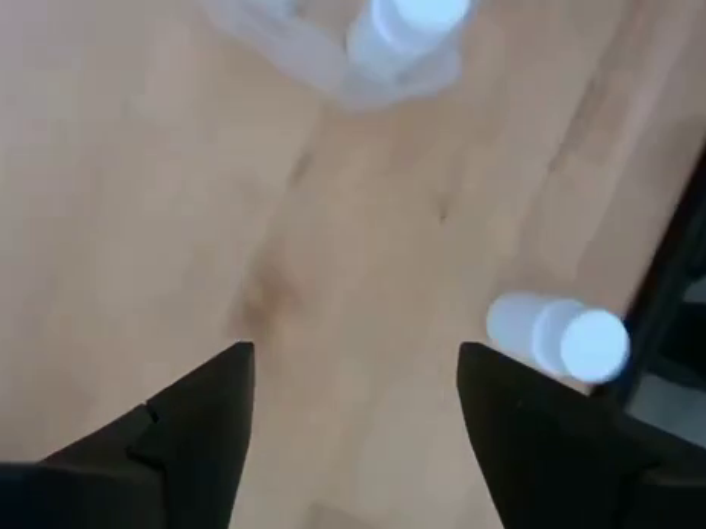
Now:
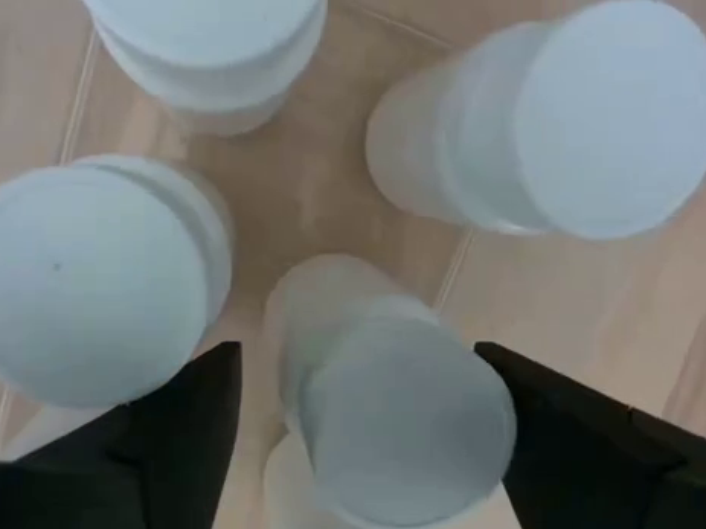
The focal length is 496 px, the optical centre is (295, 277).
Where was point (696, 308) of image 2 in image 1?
[607, 28]
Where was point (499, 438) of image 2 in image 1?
moved
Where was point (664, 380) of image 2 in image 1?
[587, 67]
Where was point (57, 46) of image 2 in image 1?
out of view
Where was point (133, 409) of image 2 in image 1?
on the gripper
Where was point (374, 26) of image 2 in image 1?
out of view
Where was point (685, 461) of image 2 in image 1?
on the gripper
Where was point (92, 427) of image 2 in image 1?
on the gripper
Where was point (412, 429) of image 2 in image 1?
out of view
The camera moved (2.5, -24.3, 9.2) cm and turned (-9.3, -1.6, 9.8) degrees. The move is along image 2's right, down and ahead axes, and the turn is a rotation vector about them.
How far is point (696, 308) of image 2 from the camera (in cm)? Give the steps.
Same point in image 1: (607, 28)
Lens distortion: small
Without the rotation = (607, 28) rotated by (9.3, 1.6, -9.8) degrees = (603, -149)
Shift in y = -149 − 308 = -457 px
Pixels from centre = -149 − 277 = -426 px
Depth = (focal length × move down − pixels from centre × move ahead) ÷ shift = (496 × (-24.3) − (-426) × 9.2) ÷ (-457) = (-12052.8 − (-3919.2)) ÷ (-457) = -8133.6 ÷ (-457) = 17.8 cm
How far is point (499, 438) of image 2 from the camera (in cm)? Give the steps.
Same point in image 1: it moved, so can't triangulate
Depth by eye ≈ 7.4 cm
